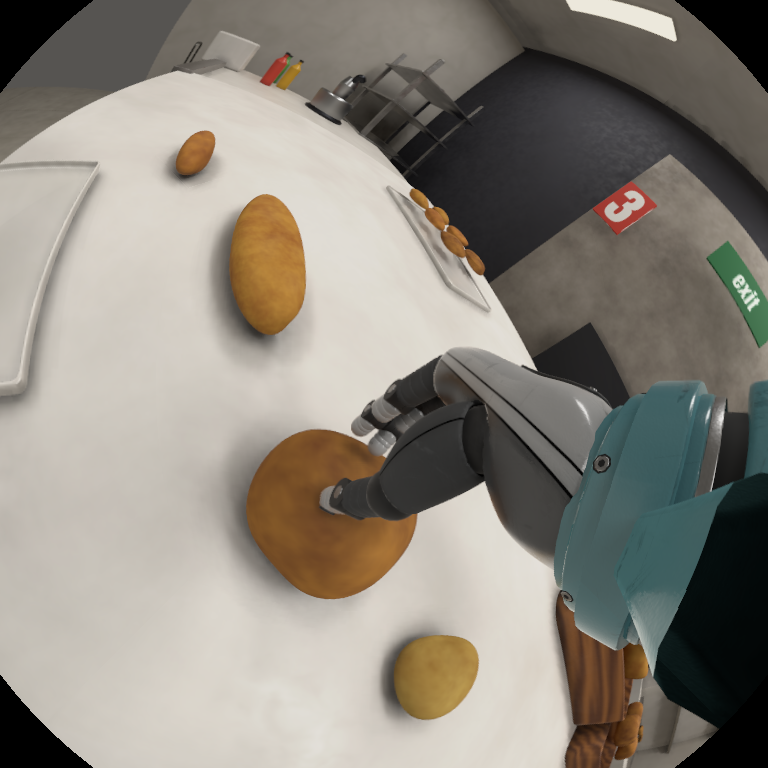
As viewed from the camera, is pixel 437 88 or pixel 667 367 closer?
pixel 667 367

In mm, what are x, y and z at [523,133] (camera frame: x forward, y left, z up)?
(1955, -1443, 2591)

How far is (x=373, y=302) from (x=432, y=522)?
34.3 cm

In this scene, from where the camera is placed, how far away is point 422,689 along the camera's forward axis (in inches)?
5.90

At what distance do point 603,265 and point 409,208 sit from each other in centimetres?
138.1

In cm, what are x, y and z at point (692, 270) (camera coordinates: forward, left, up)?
(94.6, -189.5, 69.7)

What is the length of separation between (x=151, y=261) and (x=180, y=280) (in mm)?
43

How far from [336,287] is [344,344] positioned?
10.9 cm

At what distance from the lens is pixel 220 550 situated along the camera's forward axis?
0.524ft

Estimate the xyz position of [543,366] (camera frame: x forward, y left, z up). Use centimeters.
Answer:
(162.8, -99.8, 11.0)

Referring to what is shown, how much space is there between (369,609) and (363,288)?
44.7 centimetres

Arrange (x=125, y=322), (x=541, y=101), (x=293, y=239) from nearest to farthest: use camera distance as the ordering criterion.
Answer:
(x=125, y=322)
(x=293, y=239)
(x=541, y=101)

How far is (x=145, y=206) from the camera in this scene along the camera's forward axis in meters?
0.226

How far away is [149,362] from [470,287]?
996 millimetres

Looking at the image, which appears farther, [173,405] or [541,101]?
[541,101]

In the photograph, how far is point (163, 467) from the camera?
16.0cm

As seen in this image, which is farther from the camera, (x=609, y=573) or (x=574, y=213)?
(x=574, y=213)

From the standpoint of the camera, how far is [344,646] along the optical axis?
0.172 metres

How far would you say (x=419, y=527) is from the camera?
29.8 cm

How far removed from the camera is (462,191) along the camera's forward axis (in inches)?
98.68

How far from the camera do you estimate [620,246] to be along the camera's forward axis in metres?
1.304

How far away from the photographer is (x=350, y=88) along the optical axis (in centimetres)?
135.4

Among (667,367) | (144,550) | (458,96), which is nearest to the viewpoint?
(144,550)
